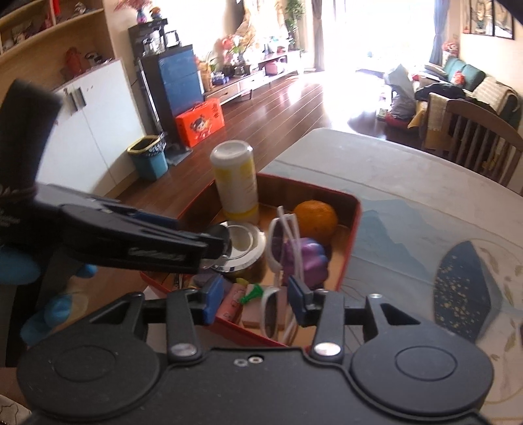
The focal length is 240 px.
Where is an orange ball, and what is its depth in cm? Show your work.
Pixel: (316, 217)
Edge pixels: (293, 212), (335, 228)
Apparent size = sqrt((335 - 293)**2 + (228 - 212)**2) = 45 px
Real size ~ 4.9 cm
Distance = focal length * real size / apparent size = 240 * 4.9 / 45 = 26.1 cm
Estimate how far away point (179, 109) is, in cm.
190.6
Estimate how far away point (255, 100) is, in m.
2.859
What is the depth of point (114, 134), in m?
1.491
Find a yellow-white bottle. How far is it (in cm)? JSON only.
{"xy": [231, 158], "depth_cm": 24.3}
